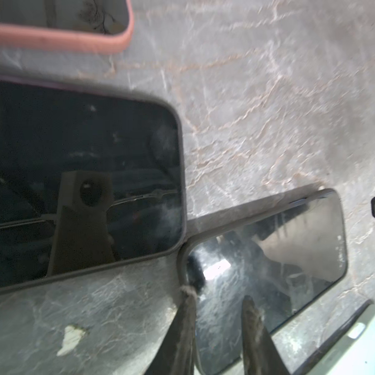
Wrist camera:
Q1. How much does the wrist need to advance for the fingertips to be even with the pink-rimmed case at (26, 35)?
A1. Something like 3.6 centimeters.

